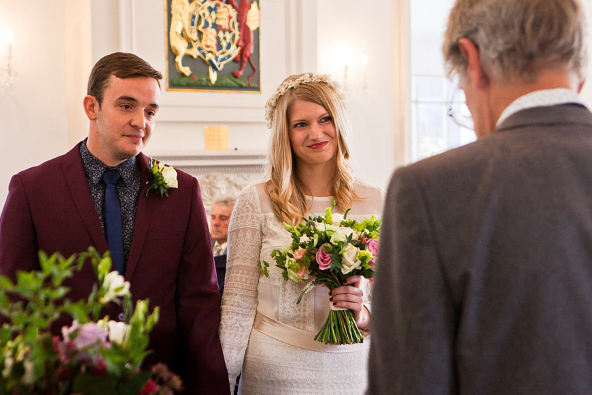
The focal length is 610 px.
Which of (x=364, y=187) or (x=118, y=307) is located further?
(x=364, y=187)

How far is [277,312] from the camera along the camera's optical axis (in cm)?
247

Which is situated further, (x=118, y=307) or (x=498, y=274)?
(x=118, y=307)

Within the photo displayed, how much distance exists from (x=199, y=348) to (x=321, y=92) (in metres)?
1.18

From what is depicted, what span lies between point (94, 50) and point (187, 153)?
3.99 feet

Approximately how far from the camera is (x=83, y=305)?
98 centimetres

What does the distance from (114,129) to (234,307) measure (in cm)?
84

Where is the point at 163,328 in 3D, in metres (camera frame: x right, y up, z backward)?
(-0.49, -0.48, -2.22)

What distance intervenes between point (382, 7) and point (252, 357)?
5496 mm

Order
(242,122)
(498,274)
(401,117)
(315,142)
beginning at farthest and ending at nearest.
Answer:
1. (401,117)
2. (242,122)
3. (315,142)
4. (498,274)

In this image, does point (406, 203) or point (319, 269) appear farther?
point (319, 269)

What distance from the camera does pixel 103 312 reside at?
2.15m

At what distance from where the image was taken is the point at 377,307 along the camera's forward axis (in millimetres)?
1129

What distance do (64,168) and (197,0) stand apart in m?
3.96

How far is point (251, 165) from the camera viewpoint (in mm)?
6042

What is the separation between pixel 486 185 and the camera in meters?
1.05

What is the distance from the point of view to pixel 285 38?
6.15m

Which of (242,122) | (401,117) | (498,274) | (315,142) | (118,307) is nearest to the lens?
(498,274)

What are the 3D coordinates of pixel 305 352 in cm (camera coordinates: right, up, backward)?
(4, -61, -240)

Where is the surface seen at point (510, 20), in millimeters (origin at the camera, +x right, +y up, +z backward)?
(382, 317, -1085)

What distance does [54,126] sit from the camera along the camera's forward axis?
5.34 m

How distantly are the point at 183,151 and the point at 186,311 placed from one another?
138 inches

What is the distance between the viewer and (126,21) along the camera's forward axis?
5.46m
